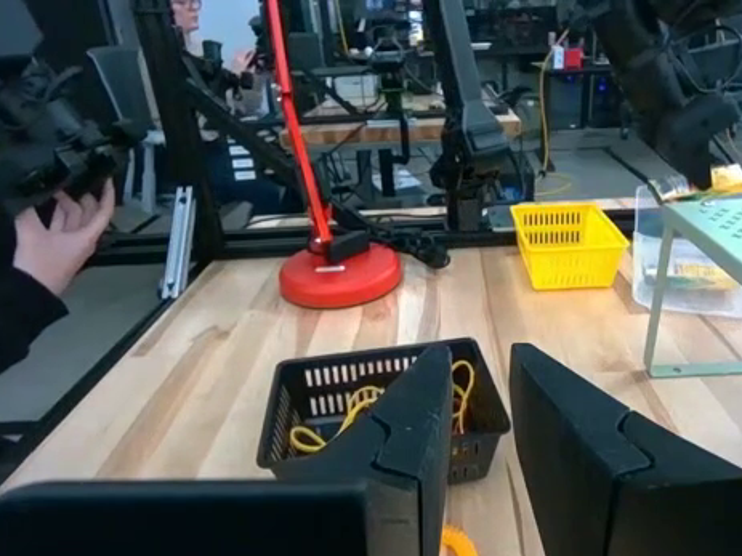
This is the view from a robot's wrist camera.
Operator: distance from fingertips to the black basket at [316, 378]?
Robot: 318mm
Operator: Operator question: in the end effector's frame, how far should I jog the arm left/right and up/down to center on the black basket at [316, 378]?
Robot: left 106mm, then down 154mm
